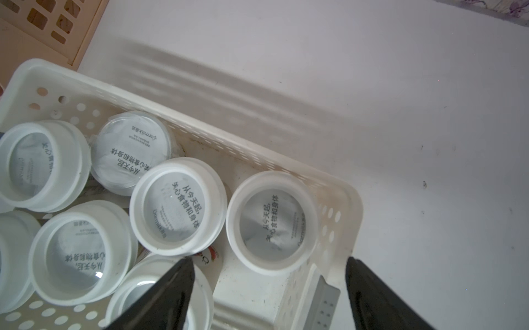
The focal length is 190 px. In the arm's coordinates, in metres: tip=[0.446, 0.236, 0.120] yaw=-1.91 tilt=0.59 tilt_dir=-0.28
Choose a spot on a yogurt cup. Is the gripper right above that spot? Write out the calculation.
Yogurt cup: pixel (272, 211)
Spot straight below the gripper: (269, 244)
Gap right in the picture: about 0.001 m
Gap up in the picture: about 0.023 m
Picture right, in the arm's axes = (cos(yaw), sin(yaw)) = (cos(-1.91), sin(-1.91)) = (-0.333, -0.943)
Picture up, in the arm's axes = (-sin(yaw), cos(yaw)) = (0.943, -0.333)
Move = gap right * picture right + gap up * picture up = 0.001 * (-0.333, -0.943) + 0.023 * (0.943, -0.333) = (0.021, -0.009) m
Target = tip + move = (0.446, 0.236) + (0.021, -0.009) = (0.467, 0.227) m
Length of the move = sqrt(0.021^2 + (-0.009)^2) = 0.023 m
Lined up (within 0.02 m)? 0.023 >= 0.02, so no
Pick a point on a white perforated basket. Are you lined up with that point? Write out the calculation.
White perforated basket: pixel (48, 92)
Spot straight below the gripper: (269, 244)
Gap right in the picture: about -0.204 m
Gap up in the picture: about 0.118 m
Picture right, in the arm's axes = (cos(yaw), sin(yaw)) = (cos(-1.91), sin(-1.91)) = (-0.333, -0.943)
Picture up, in the arm's axes = (-sin(yaw), cos(yaw)) = (0.943, -0.333)
Move = gap right * picture right + gap up * picture up = -0.204 * (-0.333, -0.943) + 0.118 * (0.943, -0.333) = (0.179, 0.153) m
Target = tip + move = (0.446, 0.236) + (0.179, 0.153) = (0.625, 0.389) m
Length of the move = sqrt(0.179^2 + 0.153^2) = 0.235 m
Lined up (within 0.02 m)? 0.235 >= 0.02, so no
